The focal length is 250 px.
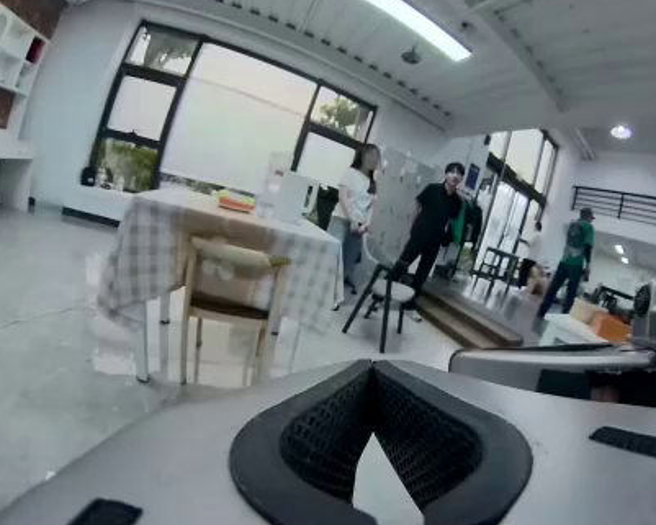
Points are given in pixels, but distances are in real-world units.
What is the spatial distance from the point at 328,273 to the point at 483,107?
341.8 centimetres

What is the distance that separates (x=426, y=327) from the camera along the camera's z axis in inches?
89.24

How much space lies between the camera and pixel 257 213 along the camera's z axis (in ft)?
3.733

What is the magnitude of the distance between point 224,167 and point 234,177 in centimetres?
18.1

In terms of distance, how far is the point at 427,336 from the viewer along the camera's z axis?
2.121 meters

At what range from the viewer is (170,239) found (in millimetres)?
845

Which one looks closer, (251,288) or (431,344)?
(251,288)

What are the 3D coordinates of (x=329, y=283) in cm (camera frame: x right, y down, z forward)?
(0.6, 9.0, 104.2)

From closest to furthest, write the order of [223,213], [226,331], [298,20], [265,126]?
[223,213] → [226,331] → [298,20] → [265,126]

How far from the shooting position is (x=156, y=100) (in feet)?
8.138

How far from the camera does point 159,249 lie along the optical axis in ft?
2.713

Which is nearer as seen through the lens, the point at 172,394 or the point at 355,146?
the point at 172,394

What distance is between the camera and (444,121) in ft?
10.740

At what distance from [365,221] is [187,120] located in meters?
2.662

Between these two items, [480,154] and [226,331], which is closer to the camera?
[226,331]

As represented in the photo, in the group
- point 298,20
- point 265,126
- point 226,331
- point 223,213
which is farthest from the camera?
point 265,126

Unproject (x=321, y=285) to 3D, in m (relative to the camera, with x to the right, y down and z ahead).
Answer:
(-0.028, 0.097, 1.047)

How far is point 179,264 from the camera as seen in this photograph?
0.888 m

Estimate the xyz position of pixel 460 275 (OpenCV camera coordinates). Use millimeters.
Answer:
(2360, 267, 4042)

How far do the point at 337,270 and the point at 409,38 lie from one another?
8.718 feet

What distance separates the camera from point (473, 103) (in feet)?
8.637

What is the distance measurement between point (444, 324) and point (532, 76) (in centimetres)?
257.3

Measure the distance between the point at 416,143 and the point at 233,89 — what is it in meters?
2.748
